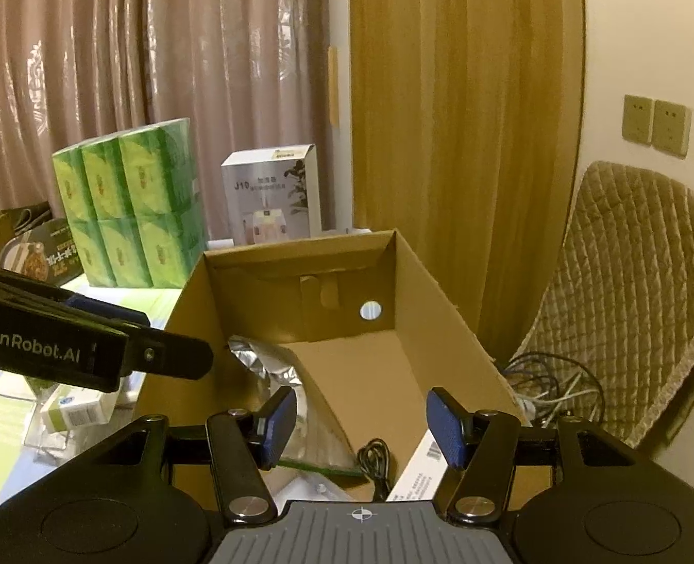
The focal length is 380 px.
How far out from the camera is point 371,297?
43.9 centimetres

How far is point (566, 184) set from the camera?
0.74 metres

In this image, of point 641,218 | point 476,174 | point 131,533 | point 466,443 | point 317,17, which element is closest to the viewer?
point 131,533

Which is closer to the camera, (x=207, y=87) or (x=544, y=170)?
(x=544, y=170)

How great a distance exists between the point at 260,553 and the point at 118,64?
5.535 ft

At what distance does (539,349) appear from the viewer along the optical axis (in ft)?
2.52

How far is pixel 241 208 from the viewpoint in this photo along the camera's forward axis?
585 millimetres

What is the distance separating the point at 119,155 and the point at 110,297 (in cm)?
23.9

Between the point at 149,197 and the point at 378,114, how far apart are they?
42.0cm

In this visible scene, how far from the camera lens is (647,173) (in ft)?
1.55

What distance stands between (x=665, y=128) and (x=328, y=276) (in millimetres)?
603

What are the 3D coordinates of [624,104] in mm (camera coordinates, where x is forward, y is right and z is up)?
(530, 514, 345)

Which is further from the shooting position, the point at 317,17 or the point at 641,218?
the point at 317,17

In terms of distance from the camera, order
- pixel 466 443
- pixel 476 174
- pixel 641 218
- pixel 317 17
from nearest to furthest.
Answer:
pixel 466 443, pixel 641 218, pixel 476 174, pixel 317 17

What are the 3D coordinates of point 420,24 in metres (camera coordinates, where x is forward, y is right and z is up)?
(0.580, 0.127, 0.471)

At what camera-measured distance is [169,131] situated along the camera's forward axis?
0.48 metres

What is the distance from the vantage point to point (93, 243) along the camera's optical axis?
1.843ft

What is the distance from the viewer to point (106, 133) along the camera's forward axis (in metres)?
1.27

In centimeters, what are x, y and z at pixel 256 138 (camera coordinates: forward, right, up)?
(141.9, -35.7, 56.4)

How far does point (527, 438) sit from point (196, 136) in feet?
5.23

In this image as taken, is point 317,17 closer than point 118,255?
No

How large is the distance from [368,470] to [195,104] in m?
1.52

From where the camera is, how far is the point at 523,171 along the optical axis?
2.394 ft
